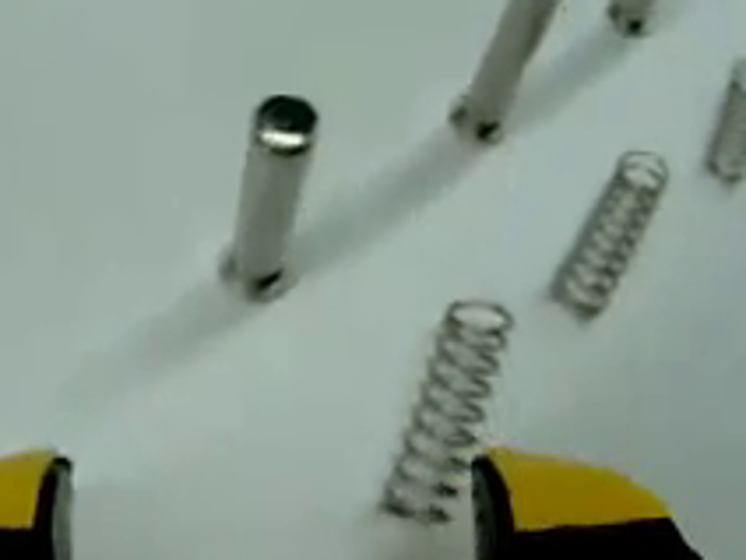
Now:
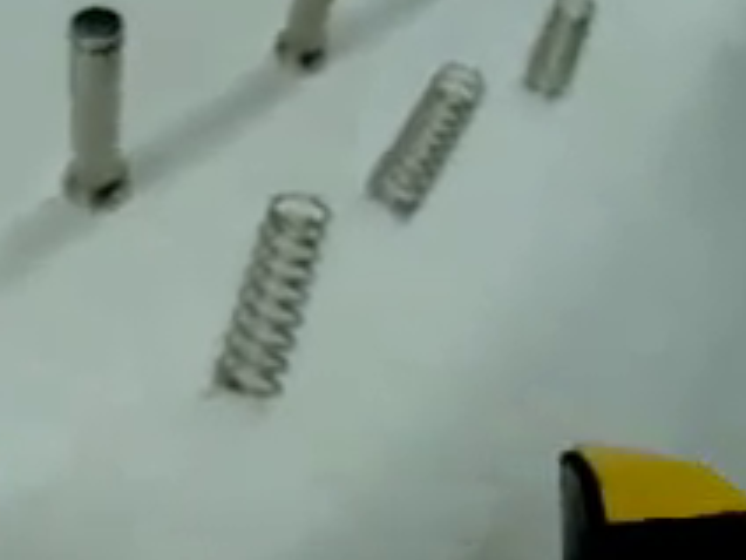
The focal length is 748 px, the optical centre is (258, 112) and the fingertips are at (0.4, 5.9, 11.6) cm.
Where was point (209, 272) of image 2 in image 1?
[376, 375]
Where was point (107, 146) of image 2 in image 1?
[277, 239]
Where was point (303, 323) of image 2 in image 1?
[477, 443]
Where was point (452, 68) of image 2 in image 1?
[638, 154]
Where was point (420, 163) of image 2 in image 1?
[602, 260]
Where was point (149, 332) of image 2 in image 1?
[312, 439]
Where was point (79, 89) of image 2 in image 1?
[252, 182]
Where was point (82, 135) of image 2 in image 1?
[249, 225]
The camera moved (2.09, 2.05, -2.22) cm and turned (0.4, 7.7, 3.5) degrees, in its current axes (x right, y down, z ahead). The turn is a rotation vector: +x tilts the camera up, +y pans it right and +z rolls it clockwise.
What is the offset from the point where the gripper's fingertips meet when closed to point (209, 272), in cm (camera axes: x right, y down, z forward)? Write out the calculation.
In image 1: (376, 375)
Lens distortion: too large to triangulate
Depth by eye: about 18.2 cm
Right of the camera = (x - centre x) * depth / focal length = (209 - 258) * 18.2 / 748 = -1.2 cm
Down from the camera = (y - centre y) * depth / focal length = (272 - 112) * 18.2 / 748 = 3.9 cm
Offset = (right, down, depth) - fingertips = (-1.2, 3.9, 18.2) - (0.4, 5.9, 11.6) = (-1.6, -2.0, 6.6) cm
Would the fingertips close on that exact spot? no
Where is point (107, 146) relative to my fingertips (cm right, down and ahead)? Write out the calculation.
In image 1: (277, 239)
Lens distortion: small
With the camera's turn undone = (277, 239) rotated by (-0.4, -7.7, -3.5) degrees = (184, 247)
Parallax in y = 247 - 146 = 101 px
Pixels from centre = 247 - 112 = 135 px
Depth = (focal length * move down - pixels from centre * move ahead) / parallax = (748 * 2.05 - 135 * (-2.22)) / 101 = (1533.4 - (-299.7)) / 101 = 1833.1 / 101 = 18.1 cm
Right of the camera = (x - centre x) * depth / focal length = (107 - 258) * 18.1 / 748 = -3.7 cm
Down from the camera = (y - centre y) * depth / focal length = (146 - 112) * 18.1 / 748 = 0.8 cm
Offset = (right, down, depth) - fingertips = (-3.7, 0.8, 18.1) - (0.4, 5.9, 11.6) = (-4.1, -5.1, 6.5) cm
Would the fingertips close on that exact spot? no
